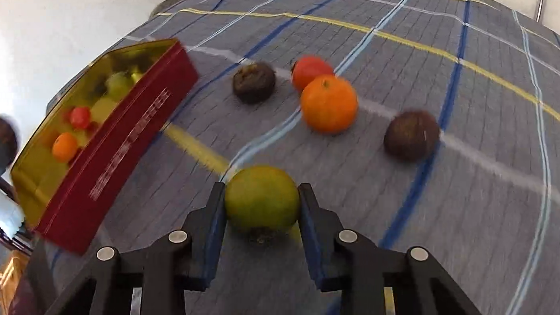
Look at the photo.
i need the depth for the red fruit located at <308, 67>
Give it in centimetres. Close to 18.5 cm.
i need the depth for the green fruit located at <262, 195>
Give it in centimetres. Close to 10.3 cm.
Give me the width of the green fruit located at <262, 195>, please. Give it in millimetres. The green fruit located at <262, 195>: about 34 mm.
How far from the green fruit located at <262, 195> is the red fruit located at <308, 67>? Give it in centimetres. The distance is about 11.7 cm.
